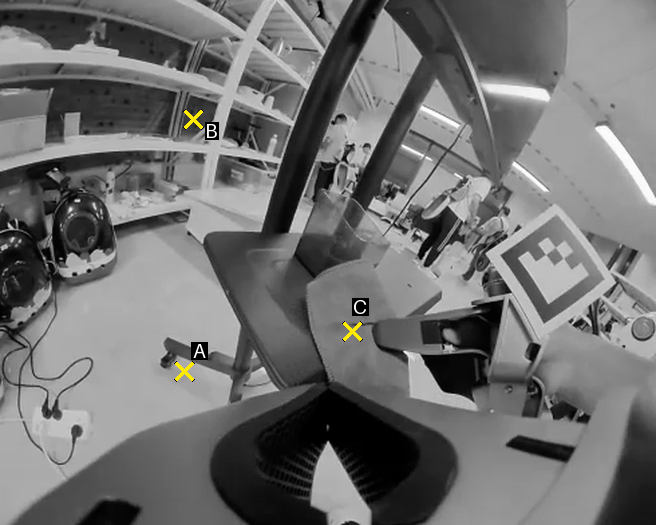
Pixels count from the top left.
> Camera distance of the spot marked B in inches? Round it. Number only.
60
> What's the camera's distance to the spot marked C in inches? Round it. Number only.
8
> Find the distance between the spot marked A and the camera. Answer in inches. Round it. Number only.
22
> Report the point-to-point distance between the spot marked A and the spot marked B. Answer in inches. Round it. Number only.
85
